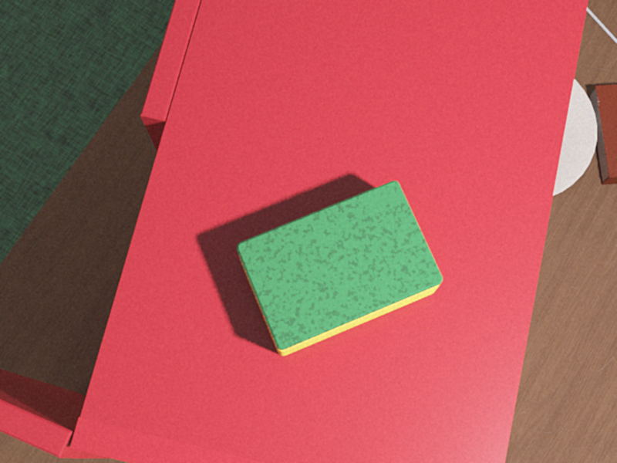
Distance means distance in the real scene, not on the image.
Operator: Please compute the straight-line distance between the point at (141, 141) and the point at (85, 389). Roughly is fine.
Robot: They're about 315 mm apart.
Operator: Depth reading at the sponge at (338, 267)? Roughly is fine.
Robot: Roughly 450 mm from the viewpoint.
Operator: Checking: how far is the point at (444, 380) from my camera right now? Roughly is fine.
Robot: That's 467 mm.
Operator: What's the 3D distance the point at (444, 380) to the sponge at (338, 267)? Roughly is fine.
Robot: That's roughly 81 mm.
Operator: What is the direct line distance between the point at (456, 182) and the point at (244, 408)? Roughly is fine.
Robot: The distance is about 163 mm.
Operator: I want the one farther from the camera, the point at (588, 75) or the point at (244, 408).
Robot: Probably the point at (588, 75).
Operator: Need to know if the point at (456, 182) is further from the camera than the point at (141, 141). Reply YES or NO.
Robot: NO.
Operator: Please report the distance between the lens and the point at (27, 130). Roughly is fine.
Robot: 1932 mm.
